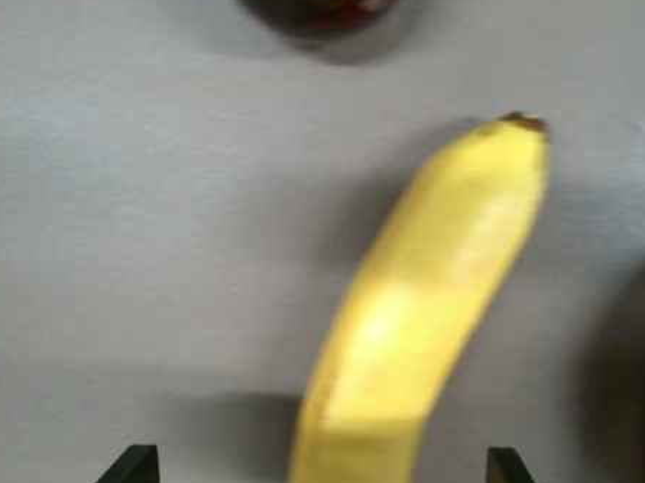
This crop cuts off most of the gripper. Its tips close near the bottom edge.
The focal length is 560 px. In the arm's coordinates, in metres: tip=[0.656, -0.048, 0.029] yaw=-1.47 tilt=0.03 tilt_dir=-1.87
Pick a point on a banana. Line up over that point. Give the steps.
Banana: pixel (431, 271)
Spot straight below the gripper: (322, 478)
Offset right in the image ≈ 0.031 m
Offset up in the image ≈ 0.061 m
Image right, in the arm's axes = (cos(yaw), sin(yaw)) = (cos(-1.47), sin(-1.47)) = (0.101, -0.995)
Image up, in the arm's axes = (-sin(yaw), cos(yaw)) = (0.995, 0.101)
Move = offset right · image right + offset up · image up = 0.031 · (0.101, -0.995) + 0.061 · (0.995, 0.101) = (0.064, -0.025) m
Target = tip + move = (0.656, -0.048) + (0.064, -0.025) = (0.720, -0.073) m
Length of the move = √(0.064² + (-0.025)²) = 0.069 m
Lined up before the move (within 0.02 m)? 0.069 ≥ 0.02, so no
